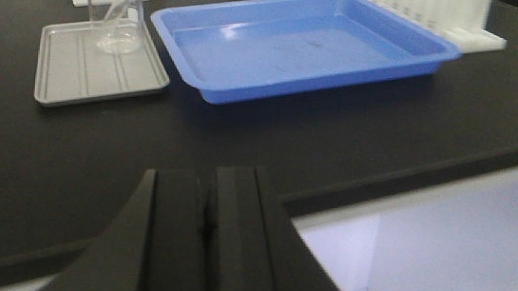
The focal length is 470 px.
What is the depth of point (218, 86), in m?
0.474
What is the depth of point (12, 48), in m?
0.638
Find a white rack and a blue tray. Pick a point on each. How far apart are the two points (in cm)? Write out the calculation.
White rack: at (453, 9), depth ≈ 61.8 cm
Blue tray: at (244, 49), depth ≈ 62.7 cm
Difference across the image ≈ 27.7 cm
Depth difference = 62.7 - 61.8 = 0.9 cm
Total distance = sqrt(difference across the image^2 + depth difference^2) = sqrt(27.7^2 + 0.9^2) = 27.7 cm
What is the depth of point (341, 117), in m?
0.474
